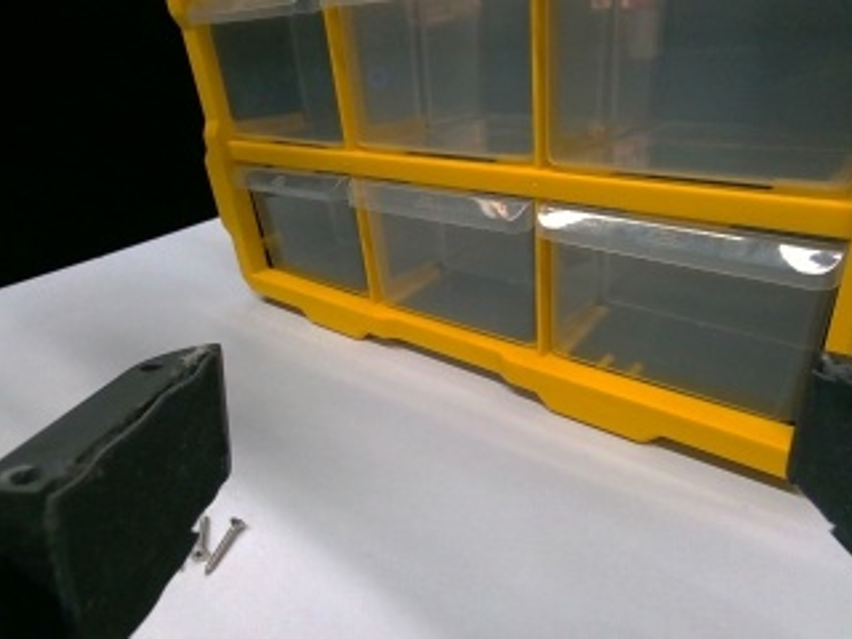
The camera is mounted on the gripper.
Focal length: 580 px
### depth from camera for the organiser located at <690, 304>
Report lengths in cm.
Approximately 23.9 centimetres.

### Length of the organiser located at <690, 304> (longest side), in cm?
Somewhere around 11.0 centimetres.

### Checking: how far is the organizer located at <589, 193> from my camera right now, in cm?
I'd estimate 23.5 centimetres.

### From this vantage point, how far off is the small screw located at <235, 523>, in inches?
I'd estimate 9.8 inches.

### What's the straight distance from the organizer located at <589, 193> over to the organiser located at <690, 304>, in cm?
I get 6.2 centimetres.

